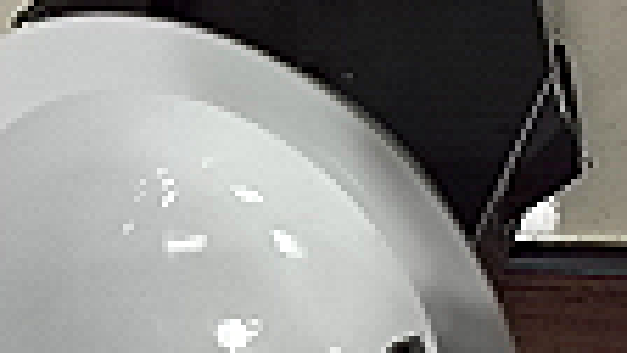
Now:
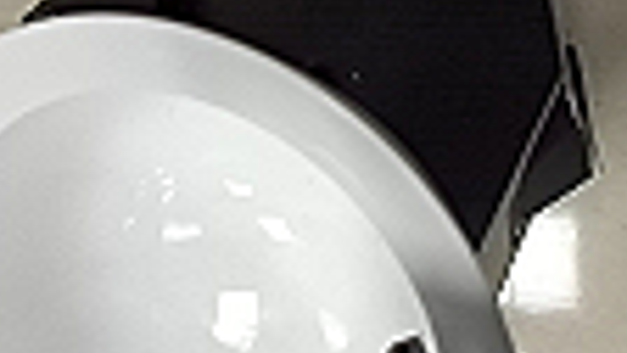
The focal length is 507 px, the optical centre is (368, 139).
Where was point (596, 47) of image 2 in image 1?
[585, 46]
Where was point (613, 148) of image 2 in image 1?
[601, 145]
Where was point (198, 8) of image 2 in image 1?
[192, 8]
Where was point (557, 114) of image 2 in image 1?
[545, 112]
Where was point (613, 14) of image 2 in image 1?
[601, 13]
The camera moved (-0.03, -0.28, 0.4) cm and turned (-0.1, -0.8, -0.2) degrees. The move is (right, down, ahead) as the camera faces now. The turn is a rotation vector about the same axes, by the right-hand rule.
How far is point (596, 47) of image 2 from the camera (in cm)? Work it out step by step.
Match in image 1: (585, 46)
Lens distortion: small
Corrected for the turn = (585, 46) rotated by (0.1, 0.8, 0.2) degrees = (594, 45)
Shift in x = 594 − 596 = -2 px, too small to triangulate
Depth ≈ 62.4 cm
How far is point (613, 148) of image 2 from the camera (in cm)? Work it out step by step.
Match in image 1: (601, 145)
Lens distortion: small
Corrected for the turn = (601, 145) rotated by (0.1, 0.8, 0.2) degrees = (610, 145)
Shift in x = 610 − 613 = -3 px, too small to triangulate
Depth ≈ 67.3 cm
